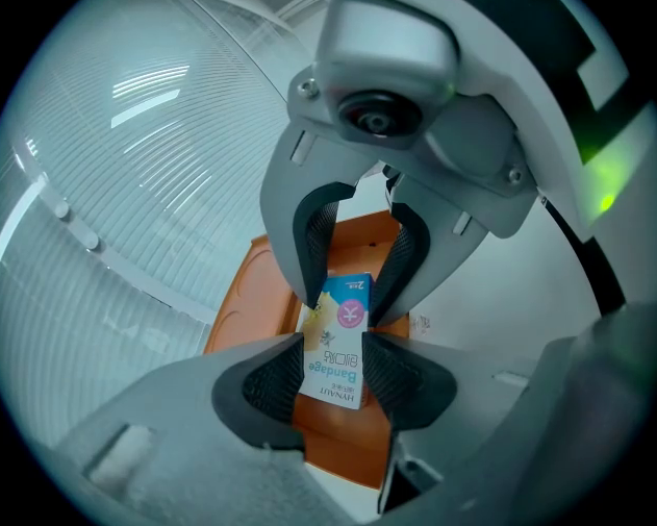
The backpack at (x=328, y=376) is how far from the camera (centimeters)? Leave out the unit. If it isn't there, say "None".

None

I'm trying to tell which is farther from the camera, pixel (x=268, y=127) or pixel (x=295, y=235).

pixel (x=268, y=127)

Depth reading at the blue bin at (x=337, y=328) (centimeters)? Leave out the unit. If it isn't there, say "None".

None

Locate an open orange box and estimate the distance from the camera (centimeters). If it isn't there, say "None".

(x=245, y=303), 19.3 centimetres

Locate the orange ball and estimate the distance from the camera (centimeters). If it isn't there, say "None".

None

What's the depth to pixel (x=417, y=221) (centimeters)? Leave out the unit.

7.5

